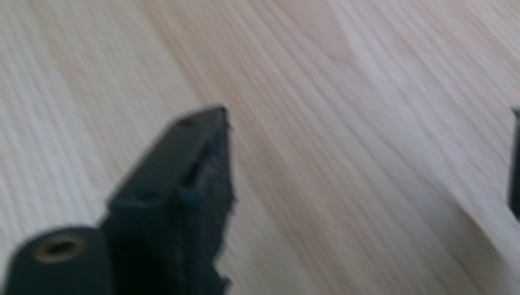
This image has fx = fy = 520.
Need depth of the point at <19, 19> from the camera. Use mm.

153

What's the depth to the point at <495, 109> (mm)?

123

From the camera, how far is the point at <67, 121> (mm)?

137

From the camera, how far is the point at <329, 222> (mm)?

116

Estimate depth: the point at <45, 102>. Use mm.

140

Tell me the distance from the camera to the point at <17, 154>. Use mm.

134

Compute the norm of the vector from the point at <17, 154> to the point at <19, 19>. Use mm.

43

